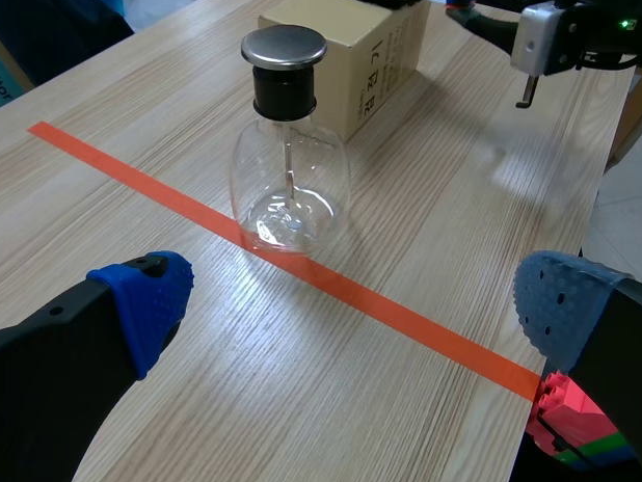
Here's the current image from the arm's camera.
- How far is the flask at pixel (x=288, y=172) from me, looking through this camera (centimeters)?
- Looks like 28.2 centimeters.
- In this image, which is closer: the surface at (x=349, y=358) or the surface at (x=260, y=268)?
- Pretty sure it's the surface at (x=349, y=358).
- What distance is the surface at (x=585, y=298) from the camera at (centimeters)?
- Depth: 8.5 centimeters.
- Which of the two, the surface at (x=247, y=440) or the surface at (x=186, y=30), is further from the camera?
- Looks like the surface at (x=186, y=30).
